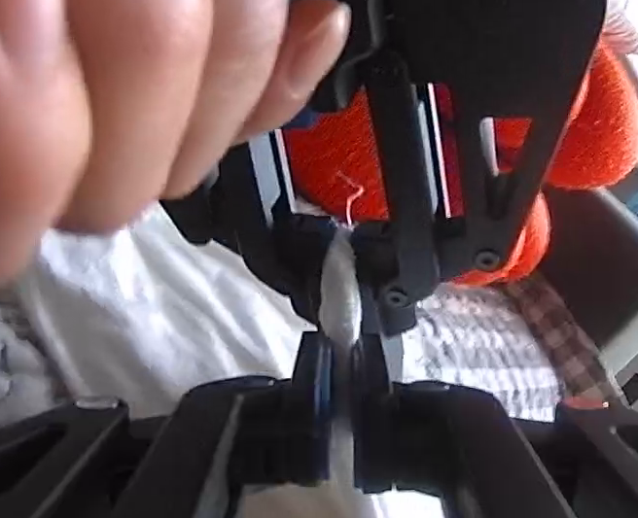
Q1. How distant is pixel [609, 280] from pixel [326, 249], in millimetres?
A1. The direct distance between pixel [326, 249] and pixel [609, 280] works out to 564 mm.

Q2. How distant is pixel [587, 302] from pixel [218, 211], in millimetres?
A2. The direct distance between pixel [218, 211] and pixel [587, 302] works out to 571 mm.

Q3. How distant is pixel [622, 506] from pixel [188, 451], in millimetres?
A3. The direct distance between pixel [188, 451] and pixel [622, 506] works out to 47 mm.

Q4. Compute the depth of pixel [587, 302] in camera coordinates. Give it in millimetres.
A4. The distance from the camera to pixel [587, 302] comes out to 659 mm.

